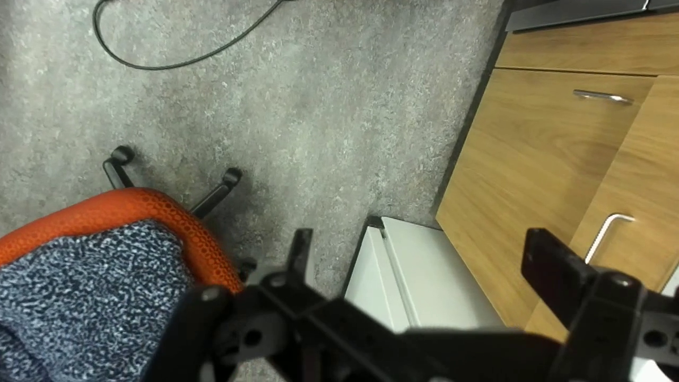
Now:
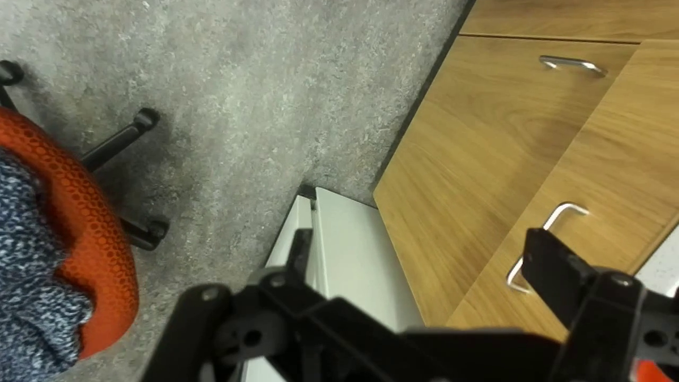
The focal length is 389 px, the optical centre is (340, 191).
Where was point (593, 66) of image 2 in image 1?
[620, 97]
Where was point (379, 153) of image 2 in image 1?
[434, 179]
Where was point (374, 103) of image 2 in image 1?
[424, 135]
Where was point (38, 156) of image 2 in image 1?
[176, 222]
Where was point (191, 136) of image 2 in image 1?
[269, 186]
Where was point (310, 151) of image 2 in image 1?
[372, 185]
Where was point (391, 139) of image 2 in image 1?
[444, 165]
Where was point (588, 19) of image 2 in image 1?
[611, 56]
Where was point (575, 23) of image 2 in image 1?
[600, 58]
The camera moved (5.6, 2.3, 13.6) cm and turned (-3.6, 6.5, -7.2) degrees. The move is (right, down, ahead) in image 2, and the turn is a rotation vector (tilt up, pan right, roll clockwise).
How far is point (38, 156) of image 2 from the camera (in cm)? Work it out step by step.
In image 1: (176, 222)
Lens distortion: small
With the camera's turn undone = (176, 222) rotated by (3.6, -6.5, 7.2) degrees = (120, 174)
Disparity in x = 120 - 38 = 82 px
Pixels from centre = 120 - 340 = -220 px
Depth = (focal length * move right - pixels from centre * move ahead) / disparity = (389 * 5.6 - (-220) * 13.6) / 82 = (2178.4 - (-2992)) / 82 = 5170.4 / 82 = 63.1 cm
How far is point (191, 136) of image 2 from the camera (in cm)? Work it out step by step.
In image 1: (269, 186)
Lens distortion: small
With the camera's turn undone = (269, 186) rotated by (3.6, -6.5, 7.2) degrees = (225, 149)
Disparity in x = 225 - 191 = 34 px
Pixels from centre = 225 - 340 = -115 px
Depth = (focal length * move right - pixels from centre * move ahead) / disparity = (389 * 5.6 - (-115) * 13.6) / 34 = (2178.4 - (-1564)) / 34 = 3742.4 / 34 = 110.1 cm
